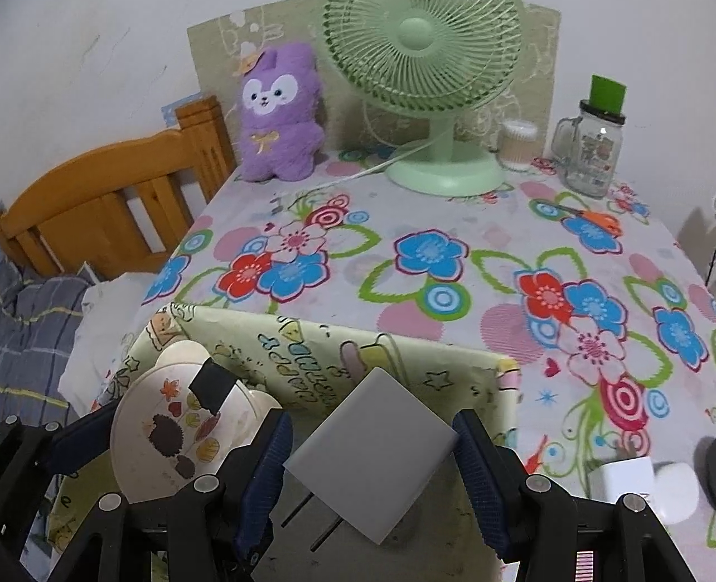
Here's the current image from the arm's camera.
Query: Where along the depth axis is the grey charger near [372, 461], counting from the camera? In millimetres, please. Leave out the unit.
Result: 94
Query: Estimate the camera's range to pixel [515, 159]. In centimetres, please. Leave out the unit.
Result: 47.2
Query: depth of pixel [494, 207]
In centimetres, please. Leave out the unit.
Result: 40.2
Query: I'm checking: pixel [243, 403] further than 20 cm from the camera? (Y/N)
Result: N
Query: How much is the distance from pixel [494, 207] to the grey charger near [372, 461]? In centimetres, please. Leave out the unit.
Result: 38.4
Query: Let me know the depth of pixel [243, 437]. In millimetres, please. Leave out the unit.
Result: 118
